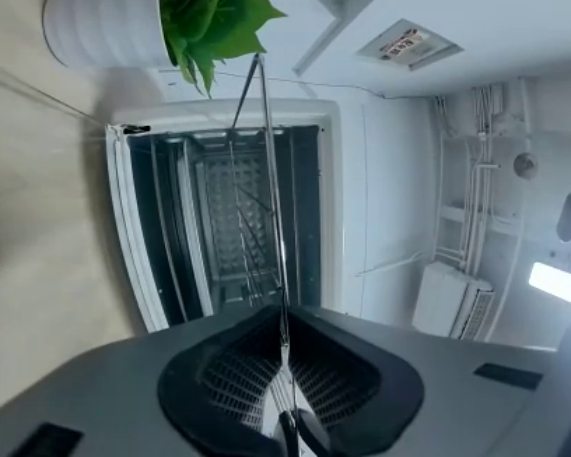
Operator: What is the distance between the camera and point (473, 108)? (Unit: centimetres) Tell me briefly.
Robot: Somewhere near 140.2 cm.
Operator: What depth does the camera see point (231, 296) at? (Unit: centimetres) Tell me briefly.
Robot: Roughly 46.0 cm from the viewpoint.
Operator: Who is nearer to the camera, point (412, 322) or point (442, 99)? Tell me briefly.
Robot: Point (442, 99) is in front.
